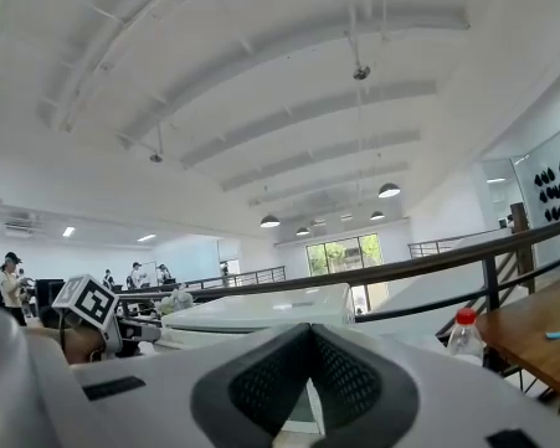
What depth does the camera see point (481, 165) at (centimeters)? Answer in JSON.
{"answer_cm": 218.4}

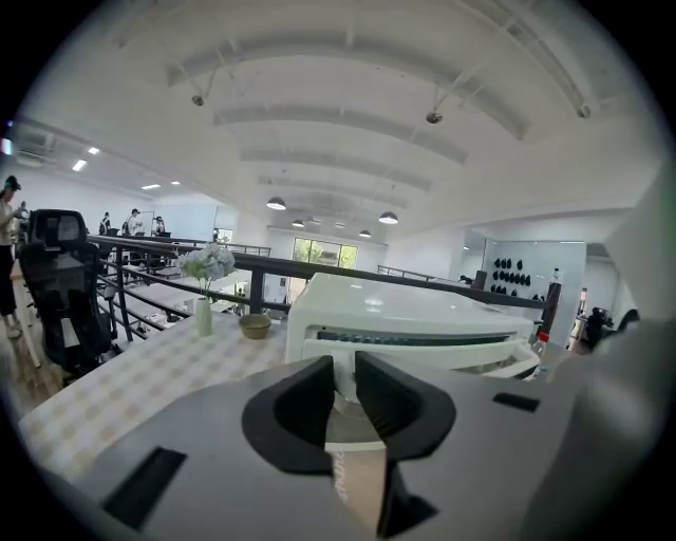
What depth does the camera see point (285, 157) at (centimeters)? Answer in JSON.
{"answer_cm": 353.2}

